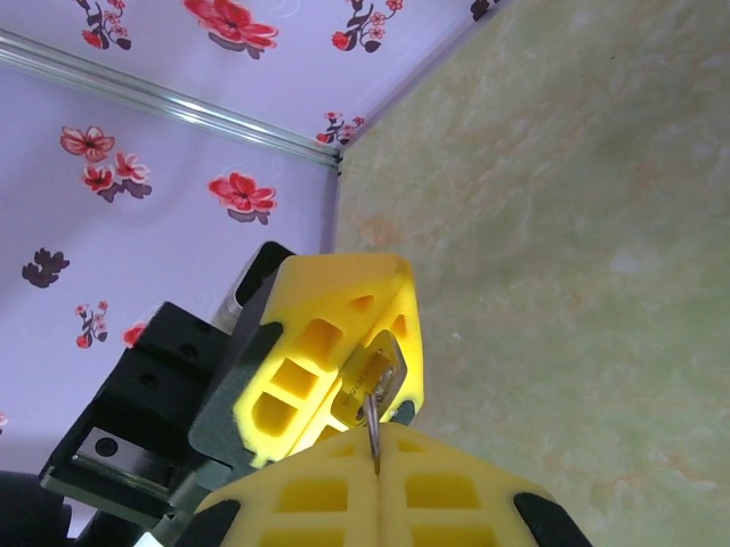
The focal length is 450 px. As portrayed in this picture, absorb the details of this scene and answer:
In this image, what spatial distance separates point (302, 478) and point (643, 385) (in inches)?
10.92

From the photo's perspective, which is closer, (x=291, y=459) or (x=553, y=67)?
(x=291, y=459)

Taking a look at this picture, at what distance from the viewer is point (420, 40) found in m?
0.573

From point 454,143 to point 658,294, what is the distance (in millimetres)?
287

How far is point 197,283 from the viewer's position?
2.347ft

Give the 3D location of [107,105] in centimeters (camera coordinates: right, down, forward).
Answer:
(-40.8, -26.5, 68.9)

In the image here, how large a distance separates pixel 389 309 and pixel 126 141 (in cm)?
72.9

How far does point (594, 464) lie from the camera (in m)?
0.293

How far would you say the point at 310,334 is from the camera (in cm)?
11.6

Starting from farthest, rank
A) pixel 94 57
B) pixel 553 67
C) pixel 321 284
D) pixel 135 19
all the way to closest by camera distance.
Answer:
pixel 94 57
pixel 135 19
pixel 553 67
pixel 321 284

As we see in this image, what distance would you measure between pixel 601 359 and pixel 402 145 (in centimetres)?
39.9

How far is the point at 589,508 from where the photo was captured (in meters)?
0.290

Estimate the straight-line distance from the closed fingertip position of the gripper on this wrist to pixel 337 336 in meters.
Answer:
0.033

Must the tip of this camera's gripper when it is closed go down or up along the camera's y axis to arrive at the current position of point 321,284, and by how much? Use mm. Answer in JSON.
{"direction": "up", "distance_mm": 34}

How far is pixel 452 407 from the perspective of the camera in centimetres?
42.2

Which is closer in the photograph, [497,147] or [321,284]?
[321,284]

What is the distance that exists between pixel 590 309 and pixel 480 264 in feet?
0.411

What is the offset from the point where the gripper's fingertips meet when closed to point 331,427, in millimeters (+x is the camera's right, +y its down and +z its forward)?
(-12, 5, 27)

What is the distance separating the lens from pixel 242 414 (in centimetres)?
11.4

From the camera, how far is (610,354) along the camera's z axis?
0.298 meters

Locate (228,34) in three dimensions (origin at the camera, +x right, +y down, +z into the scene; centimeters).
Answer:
(-18.8, -32.3, 59.3)

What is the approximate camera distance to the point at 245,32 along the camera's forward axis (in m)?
0.589

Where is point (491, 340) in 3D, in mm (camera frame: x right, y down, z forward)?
(110, 59, 396)

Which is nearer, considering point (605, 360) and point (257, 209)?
point (605, 360)

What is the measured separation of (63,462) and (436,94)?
542 mm

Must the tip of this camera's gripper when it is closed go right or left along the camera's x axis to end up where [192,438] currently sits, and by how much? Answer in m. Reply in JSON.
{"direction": "left", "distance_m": 0.047}

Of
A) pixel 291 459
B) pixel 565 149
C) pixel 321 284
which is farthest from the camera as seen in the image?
pixel 565 149
